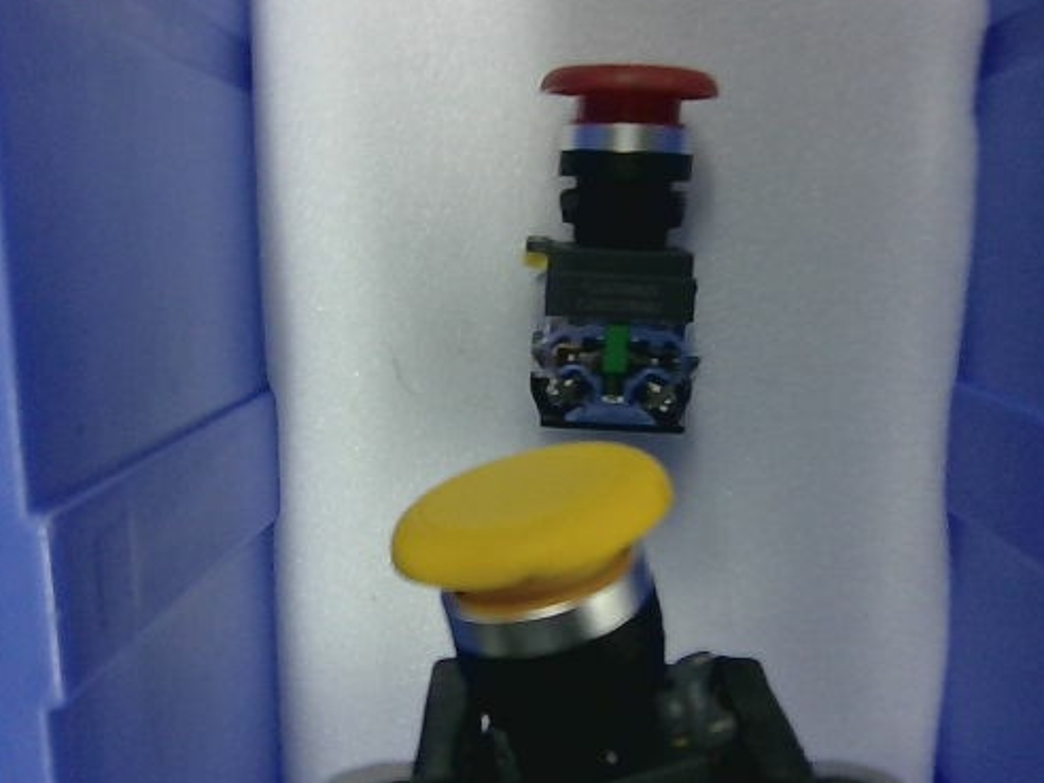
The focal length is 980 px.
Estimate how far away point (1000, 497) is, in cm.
21.7
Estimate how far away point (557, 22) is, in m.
0.23
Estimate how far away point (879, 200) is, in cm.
23.6
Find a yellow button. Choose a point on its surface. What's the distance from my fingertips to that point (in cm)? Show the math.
Where the fingertips would meet: pixel (610, 715), depth ~ 16.0 cm
Yellow button: pixel (540, 518), depth ~ 13.8 cm
Ahead = object depth - fingertip depth = 13.8 - 16.0 = -2.2 cm
Right of the fingertips ~ -1.2 cm
Down from the fingertips ~ -3.6 cm
Total distance = sqrt(ahead**2 + right**2 + down**2) = sqrt((-2.2)**2 + (-1.2)**2 + (-3.6)**2) = 4.4 cm
